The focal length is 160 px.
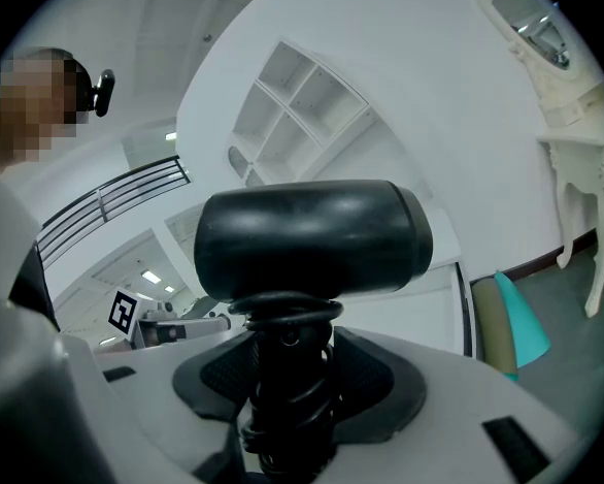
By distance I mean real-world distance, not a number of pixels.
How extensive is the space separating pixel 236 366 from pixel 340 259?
3.28 inches

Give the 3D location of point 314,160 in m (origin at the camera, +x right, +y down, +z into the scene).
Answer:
(0.068, -0.425, 0.759)

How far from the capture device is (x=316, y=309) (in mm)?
86

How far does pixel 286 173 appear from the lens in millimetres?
1102

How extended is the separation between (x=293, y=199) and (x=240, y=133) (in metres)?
1.301

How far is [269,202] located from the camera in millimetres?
81

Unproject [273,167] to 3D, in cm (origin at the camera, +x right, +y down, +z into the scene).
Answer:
(-20.1, -53.5, 104.8)

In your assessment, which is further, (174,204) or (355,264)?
(174,204)

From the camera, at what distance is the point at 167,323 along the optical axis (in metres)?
0.161

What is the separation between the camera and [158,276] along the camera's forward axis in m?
3.138

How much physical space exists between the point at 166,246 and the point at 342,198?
2.548 meters

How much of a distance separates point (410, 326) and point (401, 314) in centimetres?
6.2

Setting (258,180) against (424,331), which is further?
(258,180)

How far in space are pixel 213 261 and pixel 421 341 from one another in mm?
487

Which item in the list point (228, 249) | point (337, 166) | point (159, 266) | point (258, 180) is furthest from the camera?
point (159, 266)

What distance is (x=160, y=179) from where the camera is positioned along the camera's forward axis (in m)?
2.122

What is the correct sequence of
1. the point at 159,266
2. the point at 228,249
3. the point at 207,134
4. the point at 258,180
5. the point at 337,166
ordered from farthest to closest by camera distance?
the point at 159,266 → the point at 207,134 → the point at 258,180 → the point at 337,166 → the point at 228,249

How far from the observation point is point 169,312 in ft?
0.667

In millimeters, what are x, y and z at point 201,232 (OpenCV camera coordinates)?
(-54, -5, 75)

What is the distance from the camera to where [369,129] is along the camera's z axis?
0.718 metres

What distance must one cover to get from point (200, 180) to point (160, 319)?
2.719 metres

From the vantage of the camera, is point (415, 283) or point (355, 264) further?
point (415, 283)

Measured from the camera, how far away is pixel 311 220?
0.077 metres
